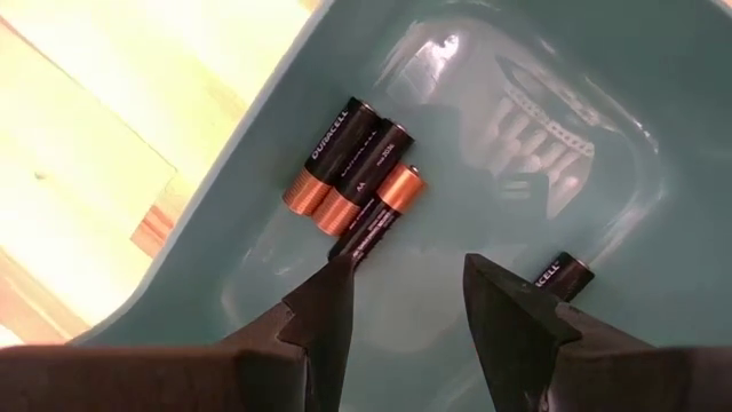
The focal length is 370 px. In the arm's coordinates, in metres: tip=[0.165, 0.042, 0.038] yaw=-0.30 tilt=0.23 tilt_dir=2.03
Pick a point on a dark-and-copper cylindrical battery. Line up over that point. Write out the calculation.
Dark-and-copper cylindrical battery: at (403, 187)
Going straight down, the gripper lands at: (413, 234)
Error right in the picture ≈ -0.003 m
Error up in the picture ≈ 0.021 m
Picture right, in the arm's axes = (cos(yaw), sin(yaw)) = (cos(-0.30), sin(-0.30)) = (0.955, -0.296)
Picture up, in the arm's axes = (-sin(yaw), cos(yaw)) = (0.296, 0.955)
Move = error right × picture right + error up × picture up = -0.003 × (0.955, -0.296) + 0.021 × (0.296, 0.955) = (0.003, 0.021) m
Goal = tip + move = (0.165, 0.042) + (0.003, 0.021) = (0.168, 0.063) m
Distance to move = √(0.003² + 0.021²) = 0.021 m
Lined up before the move (within 0.02 m)? 0.021 ≥ 0.02, so no
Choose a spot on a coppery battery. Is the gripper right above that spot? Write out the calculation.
Coppery battery: at (565, 278)
Going straight down, the gripper lands at: (413, 234)
Error right in the picture ≈ 0.059 m
Error up in the picture ≈ -0.013 m
Picture right, in the arm's axes = (cos(yaw), sin(yaw)) = (cos(-0.30), sin(-0.30)) = (0.955, -0.296)
Picture up, in the arm's axes = (-sin(yaw), cos(yaw)) = (0.296, 0.955)
Move = error right × picture right + error up × picture up = 0.059 × (0.955, -0.296) + (-0.013) × (0.296, 0.955) = (0.052, -0.030) m
Goal = tip + move = (0.165, 0.042) + (0.052, -0.030) = (0.217, 0.012) m
Distance to move = √(0.052² + (-0.030)²) = 0.060 m
Lined up (within 0.02 m)? 0.060 ≥ 0.02, so no
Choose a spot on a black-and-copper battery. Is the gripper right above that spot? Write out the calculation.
Black-and-copper battery: at (355, 125)
Going straight down, the gripper lands at: (413, 234)
Error right in the picture ≈ -0.022 m
Error up in the picture ≈ 0.043 m
Picture right, in the arm's axes = (cos(yaw), sin(yaw)) = (cos(-0.30), sin(-0.30)) = (0.955, -0.296)
Picture up, in the arm's axes = (-sin(yaw), cos(yaw)) = (0.296, 0.955)
Move = error right × picture right + error up × picture up = -0.022 × (0.955, -0.296) + 0.043 × (0.296, 0.955) = (-0.008, 0.048) m
Goal = tip + move = (0.165, 0.042) + (-0.008, 0.048) = (0.157, 0.090) m
Distance to move = √((-0.008)² + 0.048²) = 0.049 m
Lined up (within 0.02 m)? 0.049 ≥ 0.02, so no
